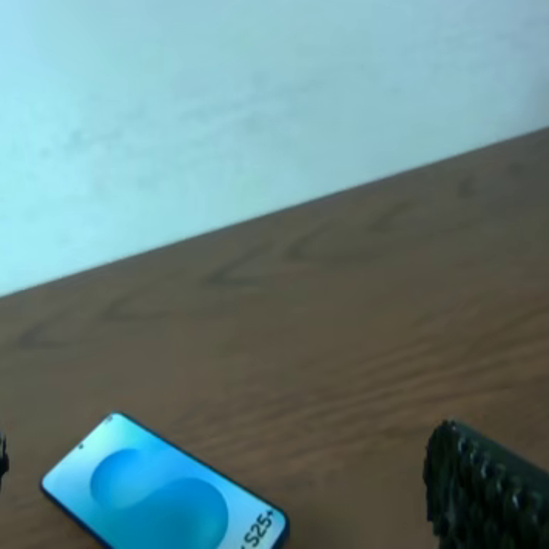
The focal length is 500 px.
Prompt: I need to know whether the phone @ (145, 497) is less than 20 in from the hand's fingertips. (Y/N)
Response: Y.

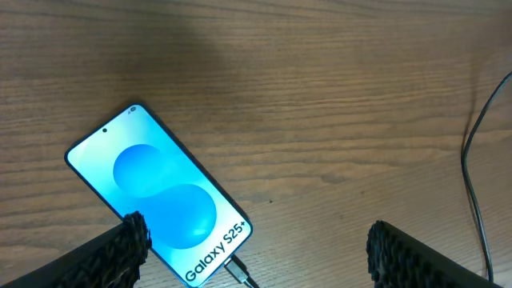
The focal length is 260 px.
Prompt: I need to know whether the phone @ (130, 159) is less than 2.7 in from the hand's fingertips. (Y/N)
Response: N.

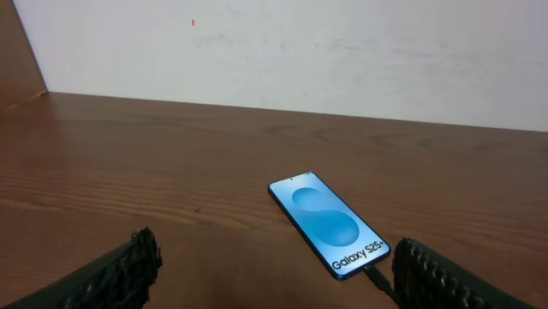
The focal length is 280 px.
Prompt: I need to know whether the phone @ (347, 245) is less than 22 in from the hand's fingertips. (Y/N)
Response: Y.

